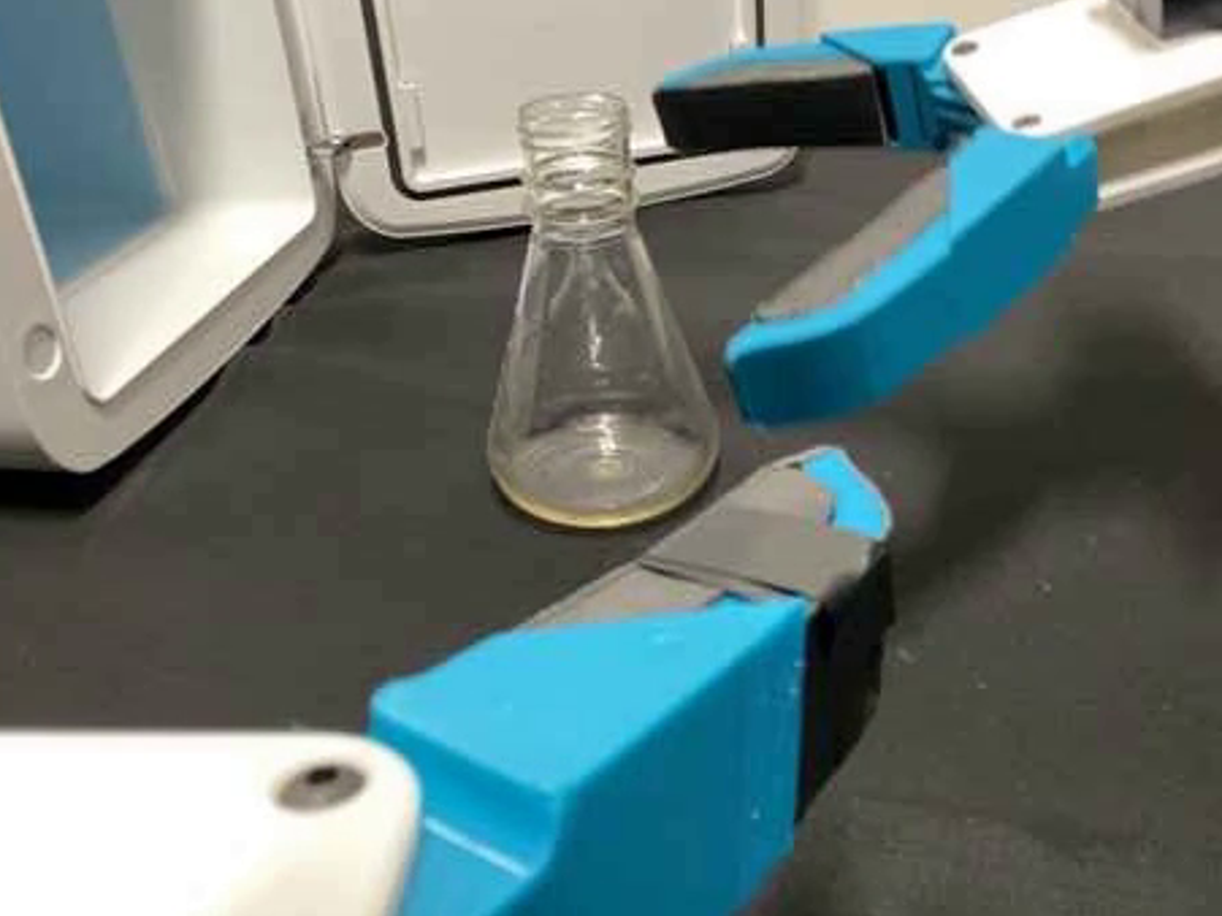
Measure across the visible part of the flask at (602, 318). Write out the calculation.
Real size ≈ 13.7 cm
Edges: (602, 93), (602, 529)
Size in the image = 529 - 93 = 436 px
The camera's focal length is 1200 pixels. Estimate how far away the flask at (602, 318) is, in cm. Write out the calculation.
Depth = focal length · real size / size in the image = 1200 · 13.7 / 436 = 37.7 cm
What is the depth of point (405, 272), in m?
0.623
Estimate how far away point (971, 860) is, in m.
0.272
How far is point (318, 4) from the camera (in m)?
0.591
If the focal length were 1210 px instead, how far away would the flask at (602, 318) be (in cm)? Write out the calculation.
Depth = focal length · real size / size in the image = 1210 · 13.7 / 436 = 38.0 cm
